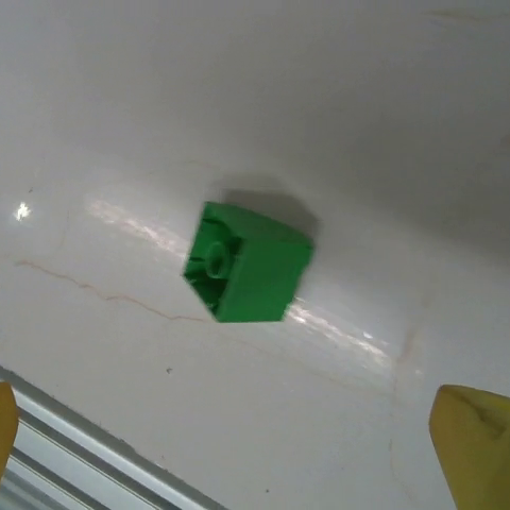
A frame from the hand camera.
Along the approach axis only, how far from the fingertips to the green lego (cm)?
4.7 cm
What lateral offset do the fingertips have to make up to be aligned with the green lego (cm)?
0.7 cm to the right
